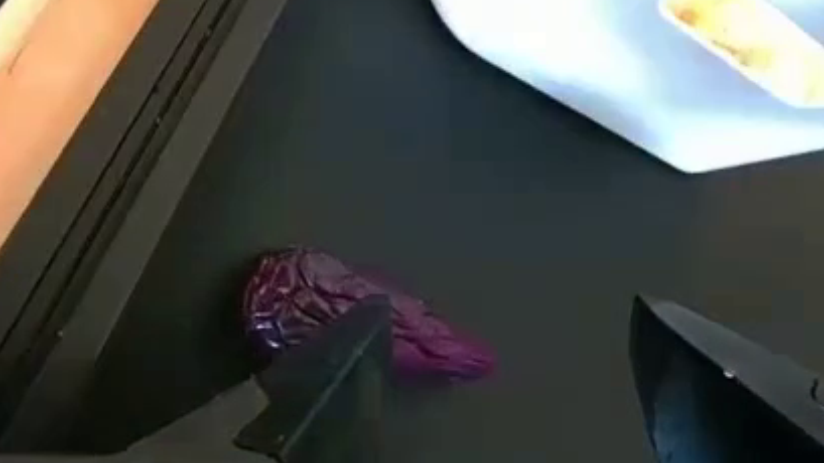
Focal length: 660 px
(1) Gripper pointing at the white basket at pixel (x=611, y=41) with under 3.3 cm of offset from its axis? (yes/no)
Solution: No.
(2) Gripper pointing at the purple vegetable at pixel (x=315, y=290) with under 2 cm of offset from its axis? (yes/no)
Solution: No.
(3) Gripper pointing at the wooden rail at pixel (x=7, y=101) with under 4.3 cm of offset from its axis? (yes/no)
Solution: No.
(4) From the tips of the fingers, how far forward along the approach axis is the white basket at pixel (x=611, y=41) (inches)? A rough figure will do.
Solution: 3
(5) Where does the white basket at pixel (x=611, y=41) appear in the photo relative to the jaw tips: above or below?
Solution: Above.
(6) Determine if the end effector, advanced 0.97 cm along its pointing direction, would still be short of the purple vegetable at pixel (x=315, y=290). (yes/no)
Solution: Yes.
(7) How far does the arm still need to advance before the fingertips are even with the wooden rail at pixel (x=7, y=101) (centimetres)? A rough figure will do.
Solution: 1
